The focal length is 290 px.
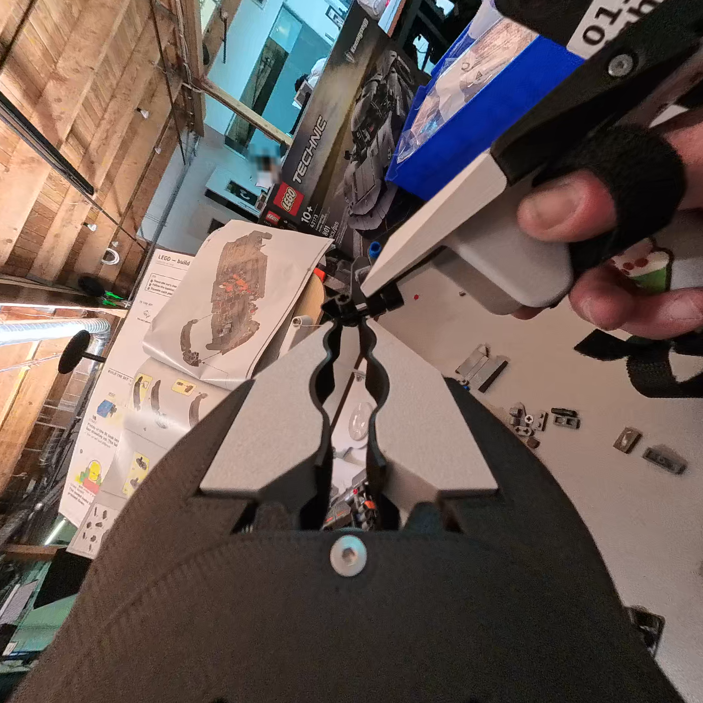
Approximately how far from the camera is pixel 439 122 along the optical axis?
1.349ft

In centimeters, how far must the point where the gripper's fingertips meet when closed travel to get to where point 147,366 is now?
38.9

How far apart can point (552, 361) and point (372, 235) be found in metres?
0.386

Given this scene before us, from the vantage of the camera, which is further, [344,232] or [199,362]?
[344,232]

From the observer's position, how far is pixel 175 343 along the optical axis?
39.8 centimetres

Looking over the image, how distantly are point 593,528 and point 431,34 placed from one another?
317.4 cm

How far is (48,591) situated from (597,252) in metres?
2.304

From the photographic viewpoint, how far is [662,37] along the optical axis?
8.2cm

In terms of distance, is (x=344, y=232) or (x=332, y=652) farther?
(x=344, y=232)

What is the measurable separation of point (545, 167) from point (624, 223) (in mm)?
32

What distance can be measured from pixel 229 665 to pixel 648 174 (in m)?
0.147

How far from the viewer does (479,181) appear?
0.334 feet

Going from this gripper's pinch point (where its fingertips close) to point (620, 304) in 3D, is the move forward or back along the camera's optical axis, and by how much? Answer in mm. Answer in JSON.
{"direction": "back", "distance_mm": 30}

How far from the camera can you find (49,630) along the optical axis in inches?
154.78

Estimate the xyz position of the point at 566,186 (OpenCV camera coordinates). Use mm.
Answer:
(71, -55, 98)

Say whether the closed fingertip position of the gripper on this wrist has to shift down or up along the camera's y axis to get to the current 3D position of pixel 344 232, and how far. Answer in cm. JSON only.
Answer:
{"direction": "up", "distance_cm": 19.4}

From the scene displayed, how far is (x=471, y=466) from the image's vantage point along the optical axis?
0.222 feet

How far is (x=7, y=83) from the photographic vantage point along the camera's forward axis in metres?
2.817

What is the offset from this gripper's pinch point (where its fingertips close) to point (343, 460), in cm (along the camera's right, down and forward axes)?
(-1.2, 19.2, 32.7)

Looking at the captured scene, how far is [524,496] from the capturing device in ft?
0.202

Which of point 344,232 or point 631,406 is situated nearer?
point 631,406

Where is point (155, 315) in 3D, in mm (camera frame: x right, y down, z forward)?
(-302, -55, 453)

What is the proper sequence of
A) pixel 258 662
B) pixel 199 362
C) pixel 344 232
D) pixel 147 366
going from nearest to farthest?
pixel 258 662 < pixel 199 362 < pixel 147 366 < pixel 344 232

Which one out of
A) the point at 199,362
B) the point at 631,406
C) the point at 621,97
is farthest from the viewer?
the point at 199,362

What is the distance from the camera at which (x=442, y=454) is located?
0.070 metres

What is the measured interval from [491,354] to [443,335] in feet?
0.276

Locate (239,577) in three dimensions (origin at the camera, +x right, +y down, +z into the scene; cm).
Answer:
(-1.8, 3.6, 4.7)
